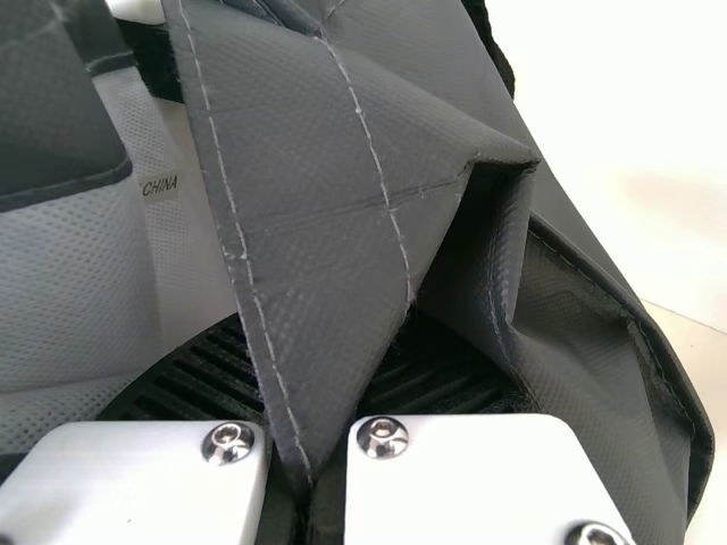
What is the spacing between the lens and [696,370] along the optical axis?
11.15 inches

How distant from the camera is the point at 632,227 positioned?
28.6cm

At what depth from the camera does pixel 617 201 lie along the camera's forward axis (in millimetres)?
288

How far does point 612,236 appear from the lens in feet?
0.973

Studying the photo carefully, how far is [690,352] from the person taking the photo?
0.953 ft

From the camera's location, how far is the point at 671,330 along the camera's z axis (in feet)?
0.991

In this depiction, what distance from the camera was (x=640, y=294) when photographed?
316 millimetres

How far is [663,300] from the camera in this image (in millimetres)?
308
